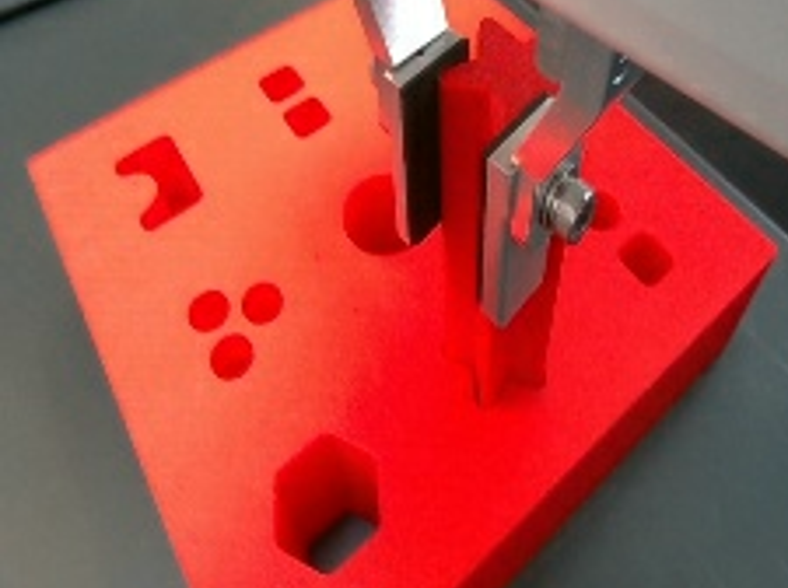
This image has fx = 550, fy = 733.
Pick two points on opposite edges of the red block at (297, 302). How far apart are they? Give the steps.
True size ≈ 23.9 cm
Edge pixels: (102, 123), (548, 534)
Size in pixels = √((548 − 102)² + (534 − 123)²) = 606 px
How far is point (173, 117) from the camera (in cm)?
25.2
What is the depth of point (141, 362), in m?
0.19
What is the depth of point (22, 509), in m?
0.22
